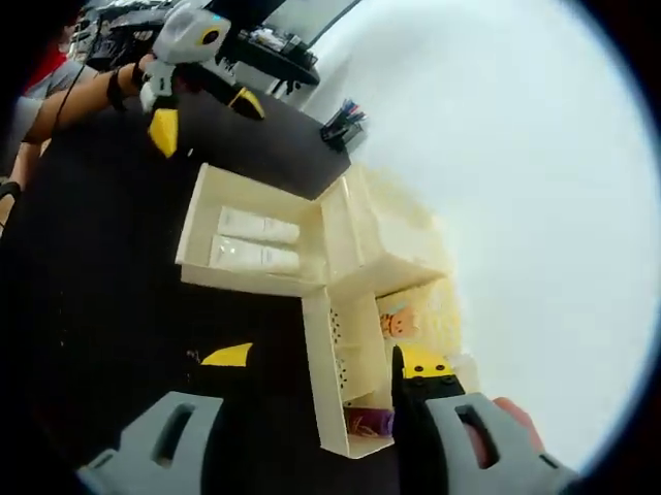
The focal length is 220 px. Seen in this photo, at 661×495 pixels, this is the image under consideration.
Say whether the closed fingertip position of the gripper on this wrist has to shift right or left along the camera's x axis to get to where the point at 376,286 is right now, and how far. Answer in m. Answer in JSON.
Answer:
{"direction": "right", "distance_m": 0.053}

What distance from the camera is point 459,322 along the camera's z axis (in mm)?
233

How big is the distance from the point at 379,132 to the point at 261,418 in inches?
26.59

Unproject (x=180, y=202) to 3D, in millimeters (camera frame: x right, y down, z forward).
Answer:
(-189, -57, 231)

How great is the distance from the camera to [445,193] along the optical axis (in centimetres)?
37.1

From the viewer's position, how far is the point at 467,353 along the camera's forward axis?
216mm

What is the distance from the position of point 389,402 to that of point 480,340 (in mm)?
179

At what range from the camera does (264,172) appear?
14.20 inches

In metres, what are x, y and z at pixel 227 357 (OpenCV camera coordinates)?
(-0.046, 0.050, 0.084)

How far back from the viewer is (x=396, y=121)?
51.0 centimetres

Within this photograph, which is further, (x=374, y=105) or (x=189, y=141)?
(x=374, y=105)

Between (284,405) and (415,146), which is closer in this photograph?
(284,405)

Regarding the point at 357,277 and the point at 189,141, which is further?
the point at 189,141

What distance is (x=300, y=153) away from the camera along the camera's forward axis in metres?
0.468

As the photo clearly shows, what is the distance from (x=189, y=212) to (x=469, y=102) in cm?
56.2

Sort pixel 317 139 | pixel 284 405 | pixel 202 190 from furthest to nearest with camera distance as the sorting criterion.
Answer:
pixel 317 139 → pixel 202 190 → pixel 284 405

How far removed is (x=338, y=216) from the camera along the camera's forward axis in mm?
272

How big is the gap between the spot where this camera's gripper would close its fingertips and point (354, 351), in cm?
17.7

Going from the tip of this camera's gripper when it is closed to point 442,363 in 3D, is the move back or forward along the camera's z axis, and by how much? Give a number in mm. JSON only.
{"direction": "back", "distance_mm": 46}

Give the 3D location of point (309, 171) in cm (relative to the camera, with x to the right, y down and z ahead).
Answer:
(-4.0, -16.4, 45.5)

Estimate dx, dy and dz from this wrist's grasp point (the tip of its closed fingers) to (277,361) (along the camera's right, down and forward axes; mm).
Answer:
(-70, 78, 99)

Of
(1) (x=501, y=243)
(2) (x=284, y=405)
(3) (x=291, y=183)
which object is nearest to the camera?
(2) (x=284, y=405)

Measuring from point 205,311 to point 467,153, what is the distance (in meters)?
0.500

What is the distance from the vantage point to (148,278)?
0.170 meters

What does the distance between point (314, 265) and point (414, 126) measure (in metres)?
0.436

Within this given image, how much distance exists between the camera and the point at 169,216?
0.702 feet

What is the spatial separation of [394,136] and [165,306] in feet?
1.947
